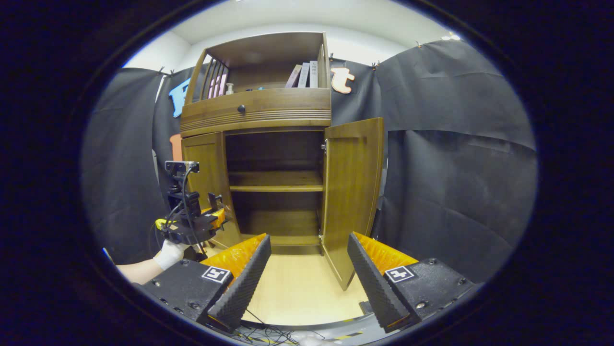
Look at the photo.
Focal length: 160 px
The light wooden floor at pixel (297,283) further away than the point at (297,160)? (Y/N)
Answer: N
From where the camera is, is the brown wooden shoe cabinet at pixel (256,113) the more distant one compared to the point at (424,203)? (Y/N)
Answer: N
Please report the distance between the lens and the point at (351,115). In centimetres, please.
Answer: 99.1 centimetres
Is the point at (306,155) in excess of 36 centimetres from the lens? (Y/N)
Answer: Y
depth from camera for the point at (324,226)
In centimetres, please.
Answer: 54.4 centimetres
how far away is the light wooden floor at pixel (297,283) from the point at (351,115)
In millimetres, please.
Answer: 1162 millimetres
